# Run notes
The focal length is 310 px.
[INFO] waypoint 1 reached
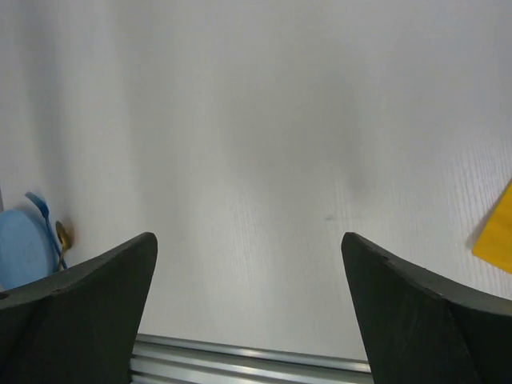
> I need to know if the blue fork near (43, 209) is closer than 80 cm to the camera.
yes
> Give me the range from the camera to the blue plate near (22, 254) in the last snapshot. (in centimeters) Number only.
65.7
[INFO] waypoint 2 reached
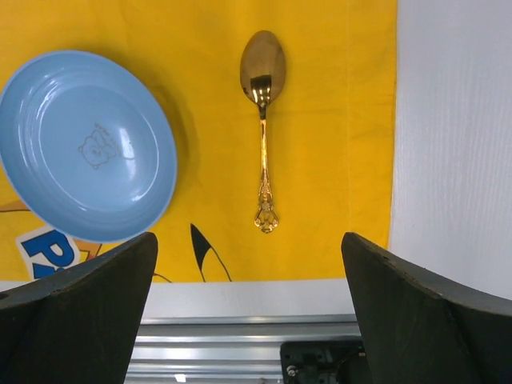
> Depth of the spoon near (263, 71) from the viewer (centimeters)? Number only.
29.2
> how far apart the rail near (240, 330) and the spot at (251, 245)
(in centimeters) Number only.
12.7
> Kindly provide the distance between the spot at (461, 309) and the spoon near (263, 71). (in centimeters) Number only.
26.9
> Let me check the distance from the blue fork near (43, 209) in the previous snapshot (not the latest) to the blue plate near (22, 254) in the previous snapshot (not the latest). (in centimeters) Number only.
12.7
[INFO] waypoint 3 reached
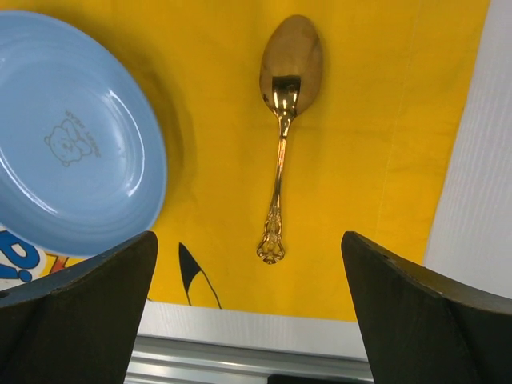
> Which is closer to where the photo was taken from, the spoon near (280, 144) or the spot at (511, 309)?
spot at (511, 309)
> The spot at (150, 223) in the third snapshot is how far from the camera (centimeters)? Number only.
26.1
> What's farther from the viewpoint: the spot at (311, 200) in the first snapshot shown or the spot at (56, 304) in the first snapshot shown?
spot at (311, 200) in the first snapshot shown
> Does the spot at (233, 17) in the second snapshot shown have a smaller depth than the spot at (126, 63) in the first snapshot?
yes
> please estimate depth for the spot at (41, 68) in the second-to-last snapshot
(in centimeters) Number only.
30.2
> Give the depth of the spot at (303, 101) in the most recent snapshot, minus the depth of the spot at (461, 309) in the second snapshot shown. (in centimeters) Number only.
15.5
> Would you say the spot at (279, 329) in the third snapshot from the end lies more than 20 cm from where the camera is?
yes
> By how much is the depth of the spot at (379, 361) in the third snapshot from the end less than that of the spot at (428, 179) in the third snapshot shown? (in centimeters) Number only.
13.5
